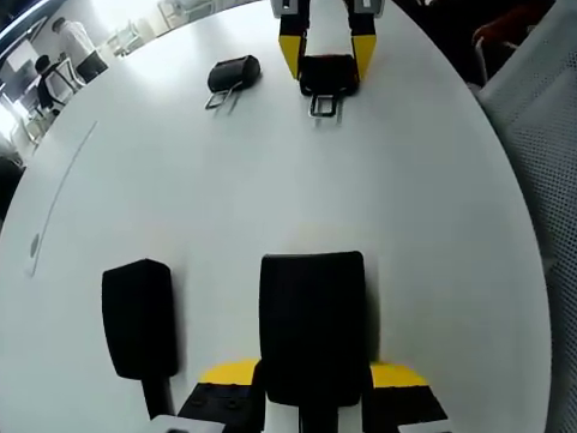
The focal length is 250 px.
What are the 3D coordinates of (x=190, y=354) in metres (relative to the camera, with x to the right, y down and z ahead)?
(-0.067, 0.088, 0.141)

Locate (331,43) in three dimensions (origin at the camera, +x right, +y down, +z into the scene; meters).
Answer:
(0.051, -0.232, 0.279)

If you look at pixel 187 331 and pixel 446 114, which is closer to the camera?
pixel 187 331

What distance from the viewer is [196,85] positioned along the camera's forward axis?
29.1 centimetres

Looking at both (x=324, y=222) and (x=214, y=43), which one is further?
(x=214, y=43)

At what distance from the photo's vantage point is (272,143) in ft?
0.67

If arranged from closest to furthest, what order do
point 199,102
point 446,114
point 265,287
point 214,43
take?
point 265,287 → point 446,114 → point 199,102 → point 214,43

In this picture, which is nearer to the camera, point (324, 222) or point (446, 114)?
point (324, 222)

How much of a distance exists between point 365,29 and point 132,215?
0.27m

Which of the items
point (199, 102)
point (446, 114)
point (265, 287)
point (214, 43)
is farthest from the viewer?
point (214, 43)

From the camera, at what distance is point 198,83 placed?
29.2 cm

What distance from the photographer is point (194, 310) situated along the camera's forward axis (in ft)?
0.51

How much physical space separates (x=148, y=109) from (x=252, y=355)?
1.102 feet

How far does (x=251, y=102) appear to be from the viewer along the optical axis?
0.24 meters

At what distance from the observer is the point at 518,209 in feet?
0.44

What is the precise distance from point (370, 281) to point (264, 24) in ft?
1.51

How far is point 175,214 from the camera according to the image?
0.19 m

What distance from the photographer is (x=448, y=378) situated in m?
0.10

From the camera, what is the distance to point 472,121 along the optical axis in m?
0.18

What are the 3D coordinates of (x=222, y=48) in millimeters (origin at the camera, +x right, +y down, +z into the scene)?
(-112, -275, 340)

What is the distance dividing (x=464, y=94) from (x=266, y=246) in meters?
0.25

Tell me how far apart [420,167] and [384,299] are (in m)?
0.10
